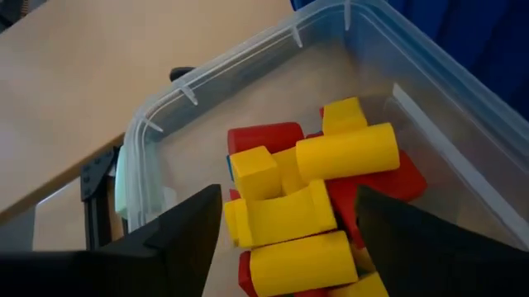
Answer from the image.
Which one, the yellow wedge-shaped block at pixel (344, 118) or the yellow brick at pixel (293, 184), is closer to the gripper's fingertips?
A: the yellow brick B: the yellow wedge-shaped block
Answer: A
With a reach of 22 cm from the fingertips, would the gripper be able to touch the red block at pixel (278, 135) without moving the arm?
A: Yes B: No
Answer: A
